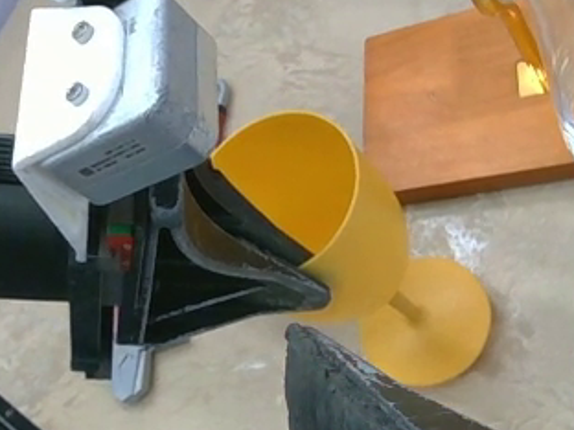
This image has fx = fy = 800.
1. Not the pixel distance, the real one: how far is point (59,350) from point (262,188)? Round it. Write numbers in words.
Thirty centimetres
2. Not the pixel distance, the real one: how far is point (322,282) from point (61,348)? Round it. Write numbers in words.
Thirty-four centimetres
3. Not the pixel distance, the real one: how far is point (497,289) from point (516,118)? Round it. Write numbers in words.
Ten centimetres
